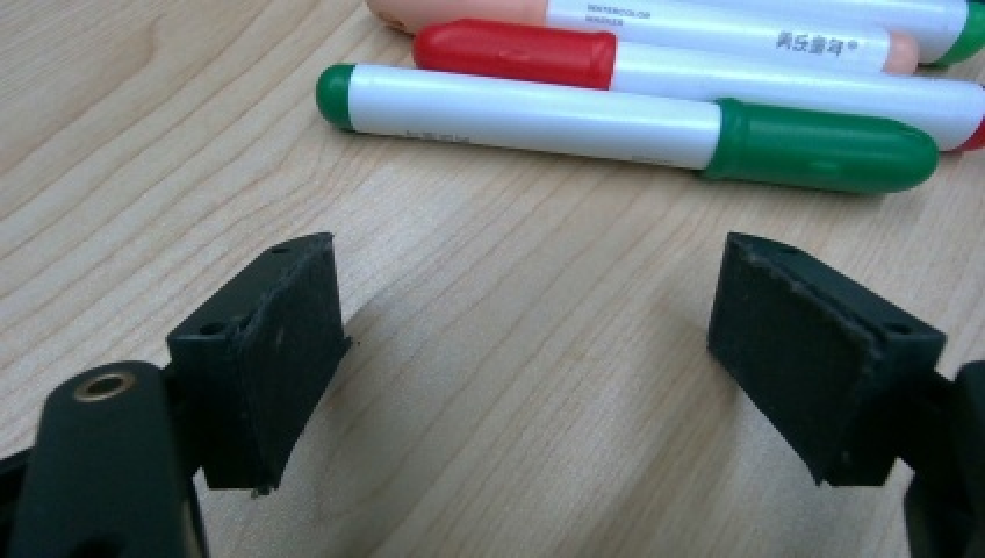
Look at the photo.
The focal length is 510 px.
The green marker @ (725, 138) — how wide is it in reality (m)? Answer: 0.014
how long is the green marker @ (725, 138) actually, not in the image
[m] Answer: 0.133
What's the range from the camera to the green marker @ (725, 138) (m)? Answer: 0.105
What's the z-distance of the red marker @ (477, 47) from the camera (m)? Answer: 0.117
